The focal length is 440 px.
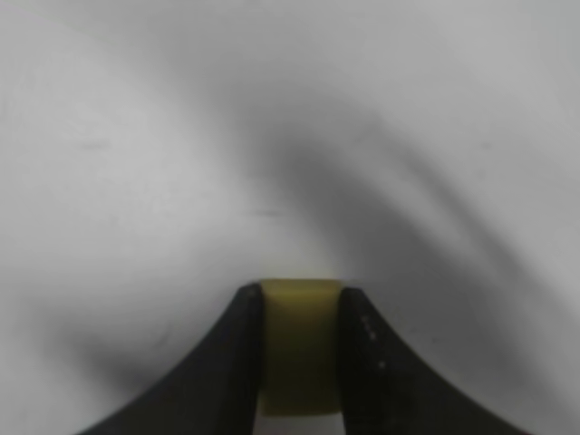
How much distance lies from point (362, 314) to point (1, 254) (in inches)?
3.71

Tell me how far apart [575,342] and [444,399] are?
0.289 ft

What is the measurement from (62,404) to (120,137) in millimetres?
75

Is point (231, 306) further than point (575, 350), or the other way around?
point (575, 350)

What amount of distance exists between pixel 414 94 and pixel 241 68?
0.05 metres

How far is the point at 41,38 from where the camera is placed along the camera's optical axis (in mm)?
111

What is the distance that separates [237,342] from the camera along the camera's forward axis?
0.291ft

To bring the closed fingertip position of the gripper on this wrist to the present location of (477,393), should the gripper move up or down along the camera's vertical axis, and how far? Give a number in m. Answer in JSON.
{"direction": "down", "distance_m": 0.021}

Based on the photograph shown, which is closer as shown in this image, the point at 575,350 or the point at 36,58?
the point at 36,58

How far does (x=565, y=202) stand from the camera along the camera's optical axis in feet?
0.42

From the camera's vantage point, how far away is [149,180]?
0.387 ft

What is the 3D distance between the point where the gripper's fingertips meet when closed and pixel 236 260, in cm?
2.6

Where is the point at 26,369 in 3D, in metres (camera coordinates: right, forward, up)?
(-0.071, 0.122, -0.045)

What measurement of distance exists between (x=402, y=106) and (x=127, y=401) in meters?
0.11

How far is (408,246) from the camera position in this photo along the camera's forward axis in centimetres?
12.6

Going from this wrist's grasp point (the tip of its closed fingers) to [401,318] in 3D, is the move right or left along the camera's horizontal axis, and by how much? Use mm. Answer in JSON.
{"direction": "right", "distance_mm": 29}

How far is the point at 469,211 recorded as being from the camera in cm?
12.6

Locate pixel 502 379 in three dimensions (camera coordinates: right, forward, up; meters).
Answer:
(0.063, 0.132, -0.052)

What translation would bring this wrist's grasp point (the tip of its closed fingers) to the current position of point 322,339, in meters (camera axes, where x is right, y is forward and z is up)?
(0.005, -0.007, 0.000)

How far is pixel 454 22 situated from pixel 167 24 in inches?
2.94

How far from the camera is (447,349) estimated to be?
0.13m

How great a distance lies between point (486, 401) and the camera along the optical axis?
133mm

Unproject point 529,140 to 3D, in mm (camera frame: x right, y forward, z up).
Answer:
(66, 125, 17)

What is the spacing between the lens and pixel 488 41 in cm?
12.0
